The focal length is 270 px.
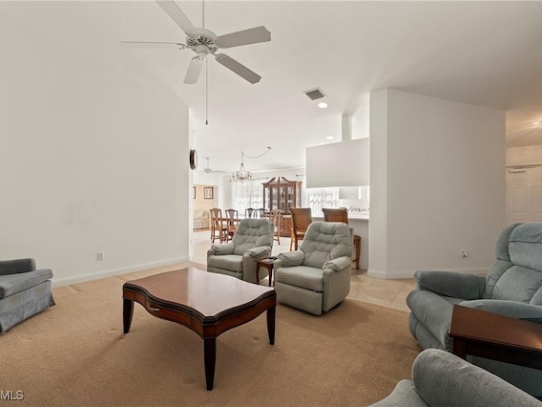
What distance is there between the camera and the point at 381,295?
3399 mm

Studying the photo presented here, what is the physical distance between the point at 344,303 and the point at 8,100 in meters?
4.47

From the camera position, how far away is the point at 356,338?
2291 mm

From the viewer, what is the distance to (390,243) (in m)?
4.19

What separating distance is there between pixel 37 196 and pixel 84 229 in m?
0.68

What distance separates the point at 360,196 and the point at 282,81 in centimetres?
389

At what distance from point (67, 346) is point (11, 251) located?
5.92 feet

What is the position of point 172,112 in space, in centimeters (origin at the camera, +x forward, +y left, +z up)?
(484, 176, 162)

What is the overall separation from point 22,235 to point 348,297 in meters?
3.94

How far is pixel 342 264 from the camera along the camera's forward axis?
2.89m

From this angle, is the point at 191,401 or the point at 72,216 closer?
the point at 191,401

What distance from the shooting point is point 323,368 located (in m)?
1.87

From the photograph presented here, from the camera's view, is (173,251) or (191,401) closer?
(191,401)

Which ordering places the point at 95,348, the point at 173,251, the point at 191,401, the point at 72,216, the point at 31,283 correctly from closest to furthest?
the point at 191,401, the point at 95,348, the point at 31,283, the point at 72,216, the point at 173,251

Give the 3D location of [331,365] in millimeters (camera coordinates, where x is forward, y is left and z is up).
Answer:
(1901, -415, -1111)

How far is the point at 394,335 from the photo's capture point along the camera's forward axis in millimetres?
2357

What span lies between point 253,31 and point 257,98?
2.58 m

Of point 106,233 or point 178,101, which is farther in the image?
point 178,101

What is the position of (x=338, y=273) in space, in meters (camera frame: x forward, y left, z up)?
(2.85, -0.69, -0.72)

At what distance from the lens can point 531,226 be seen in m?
2.08

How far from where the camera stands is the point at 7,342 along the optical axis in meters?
2.11

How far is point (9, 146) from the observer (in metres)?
3.06

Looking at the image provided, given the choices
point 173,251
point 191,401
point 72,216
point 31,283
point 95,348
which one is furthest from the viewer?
point 173,251
